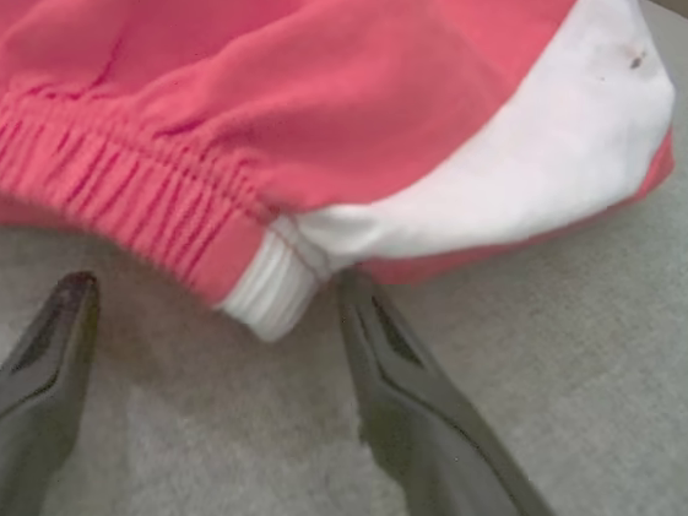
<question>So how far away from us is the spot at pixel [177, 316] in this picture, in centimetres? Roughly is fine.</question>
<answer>11 cm</answer>
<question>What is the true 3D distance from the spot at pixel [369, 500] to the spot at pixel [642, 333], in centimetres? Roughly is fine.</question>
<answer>10 cm</answer>
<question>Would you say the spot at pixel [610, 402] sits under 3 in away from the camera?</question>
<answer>no</answer>
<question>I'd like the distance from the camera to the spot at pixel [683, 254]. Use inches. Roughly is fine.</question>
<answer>8 in</answer>
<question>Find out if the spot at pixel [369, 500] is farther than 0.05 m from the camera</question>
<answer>yes</answer>
